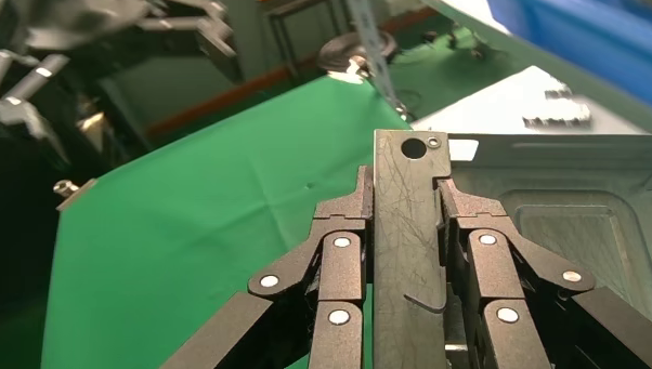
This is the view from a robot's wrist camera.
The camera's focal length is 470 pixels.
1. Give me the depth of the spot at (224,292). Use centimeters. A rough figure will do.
Looks like 69 centimeters.
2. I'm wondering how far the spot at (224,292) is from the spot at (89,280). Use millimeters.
That's roughly 269 millimeters.
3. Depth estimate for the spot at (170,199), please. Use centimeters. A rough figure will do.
Around 89 centimeters.
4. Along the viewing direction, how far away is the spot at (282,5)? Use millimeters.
It's about 2878 millimeters away.
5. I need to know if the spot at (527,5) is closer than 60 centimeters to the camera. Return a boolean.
True
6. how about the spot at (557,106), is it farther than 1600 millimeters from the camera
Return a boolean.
False
